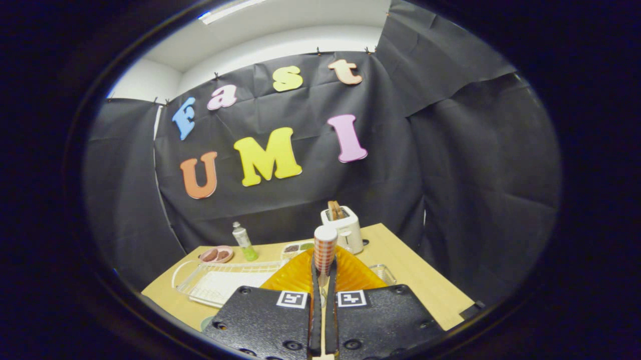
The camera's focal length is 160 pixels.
What's the distance from my viewpoint to the small sectioned tray near (297, 247) (centimetres)? A rough figure will do.
about 65cm
What's the distance from my viewpoint to the wooden table near (420, 272) (centimetres)? A rough figure will do.
about 32cm
The pink dish near (216, 255) — depth (centimetres)? A rough figure will do.
about 61cm
Of the green bottle near (244, 241) and pixel (282, 105), which sits deeper in the scene?
pixel (282, 105)
Would the white toaster near (344, 229) be more than 100cm from the camera in this shot?
no
How far back from the lens is pixel (367, 215) (centimetres)? A rough figure will do.
about 86cm
Distance, the wooden table near (420, 272) to the pink dish near (216, 255) (centimetres)? A rough figure will do.
about 89cm
